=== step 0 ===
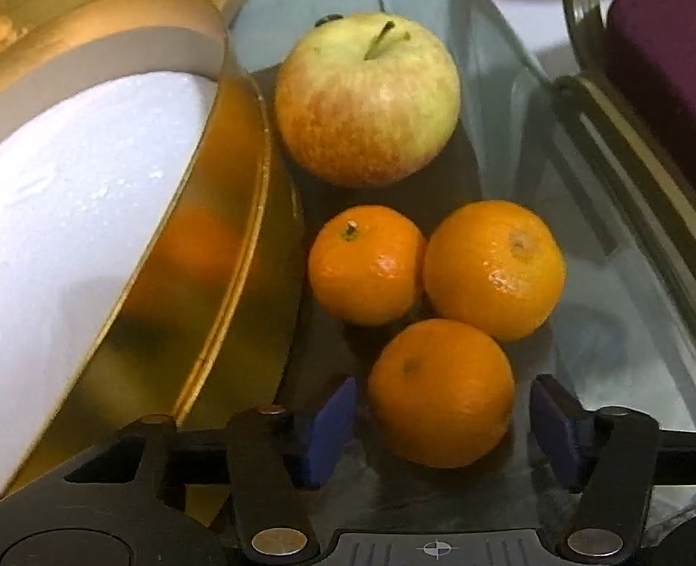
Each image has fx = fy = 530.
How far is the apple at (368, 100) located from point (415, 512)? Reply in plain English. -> The estimated distance from point (415, 512) to the apple at (368, 100) is 5.8 inches.
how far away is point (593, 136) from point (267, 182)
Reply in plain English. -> The 3D distance between point (267, 182) and point (593, 136) comes to 7.5 inches.
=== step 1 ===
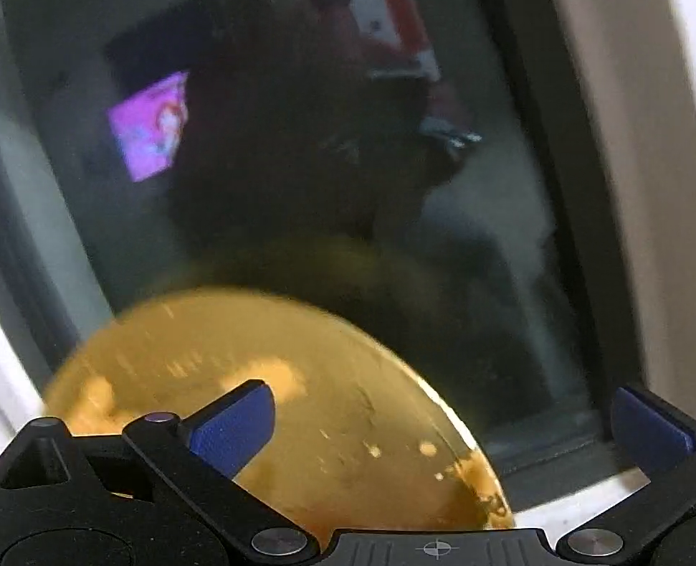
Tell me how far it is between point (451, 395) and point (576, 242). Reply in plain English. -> The distance of point (451, 395) from point (576, 242) is about 5.8 inches.
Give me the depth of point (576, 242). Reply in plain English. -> The range from the camera to point (576, 242) is 13.0 inches.
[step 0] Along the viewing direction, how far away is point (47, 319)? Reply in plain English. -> Point (47, 319) lies at roughly 9.1 inches from the camera.
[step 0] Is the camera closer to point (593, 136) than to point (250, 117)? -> no
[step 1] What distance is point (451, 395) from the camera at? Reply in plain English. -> Looking through the camera, point (451, 395) is about 15.3 inches away.
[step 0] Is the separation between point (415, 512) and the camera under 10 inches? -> yes
